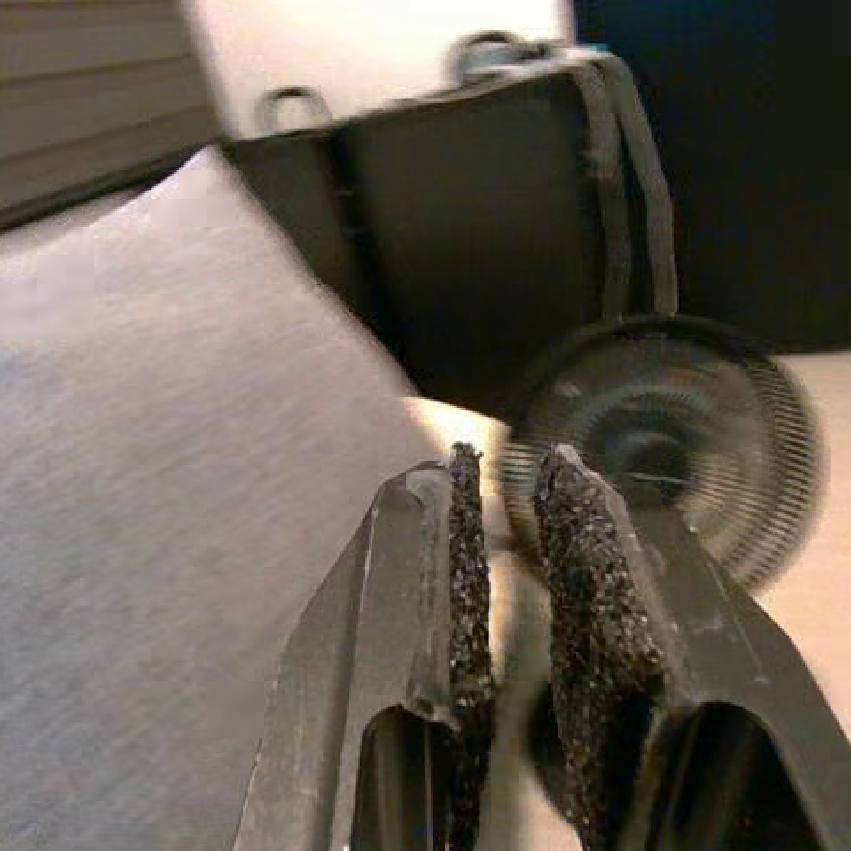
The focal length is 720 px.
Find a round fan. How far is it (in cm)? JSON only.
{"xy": [674, 435], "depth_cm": 76.2}
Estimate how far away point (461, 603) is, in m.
0.069
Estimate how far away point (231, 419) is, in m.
0.272
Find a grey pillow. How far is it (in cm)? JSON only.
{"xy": [100, 499], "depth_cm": 21.9}
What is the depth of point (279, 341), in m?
0.321
